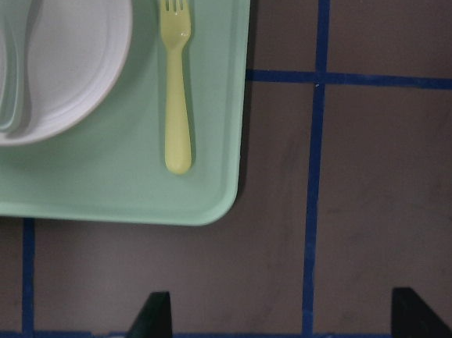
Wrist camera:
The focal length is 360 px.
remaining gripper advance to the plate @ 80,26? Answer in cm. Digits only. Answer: 16.7
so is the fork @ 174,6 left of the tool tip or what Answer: Yes.
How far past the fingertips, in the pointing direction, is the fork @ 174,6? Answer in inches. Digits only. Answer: 7.0
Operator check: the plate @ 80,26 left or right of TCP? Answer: left
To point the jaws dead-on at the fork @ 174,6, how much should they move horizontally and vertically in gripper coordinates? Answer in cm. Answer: left: 8.2, up: 18.2
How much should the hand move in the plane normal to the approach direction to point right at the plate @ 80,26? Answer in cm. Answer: left: 16.1, up: 16.3
